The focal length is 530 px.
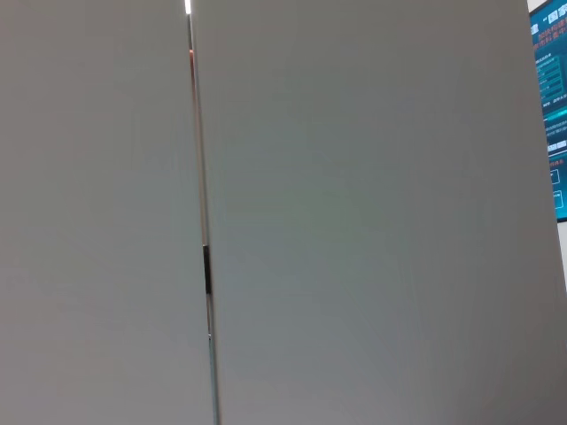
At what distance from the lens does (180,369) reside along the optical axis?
426 millimetres

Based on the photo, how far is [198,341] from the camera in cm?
43.4

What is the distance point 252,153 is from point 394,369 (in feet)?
0.801

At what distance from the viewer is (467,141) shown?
1.909 ft

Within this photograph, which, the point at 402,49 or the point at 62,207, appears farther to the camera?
the point at 402,49

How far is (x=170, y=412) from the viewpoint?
0.419m

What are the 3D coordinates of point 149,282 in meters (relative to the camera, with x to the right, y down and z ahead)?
(-0.110, 0.054, 0.423)

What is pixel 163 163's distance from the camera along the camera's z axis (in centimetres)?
43.6

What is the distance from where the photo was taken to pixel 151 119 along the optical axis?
436 mm

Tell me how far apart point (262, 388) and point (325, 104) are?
0.857 ft

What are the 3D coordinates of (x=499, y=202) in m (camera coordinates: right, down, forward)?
(0.231, -0.013, 0.595)

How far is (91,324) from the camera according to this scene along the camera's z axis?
403mm

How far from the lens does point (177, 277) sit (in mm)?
432

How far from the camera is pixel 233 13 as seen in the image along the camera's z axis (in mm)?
474

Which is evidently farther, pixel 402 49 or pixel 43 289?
pixel 402 49

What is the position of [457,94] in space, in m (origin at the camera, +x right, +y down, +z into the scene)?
(0.181, -0.129, 0.582)

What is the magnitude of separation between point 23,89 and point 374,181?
311 millimetres

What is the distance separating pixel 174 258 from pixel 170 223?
0.095 ft

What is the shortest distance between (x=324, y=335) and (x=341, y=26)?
29.4 centimetres

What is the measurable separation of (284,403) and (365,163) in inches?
9.16
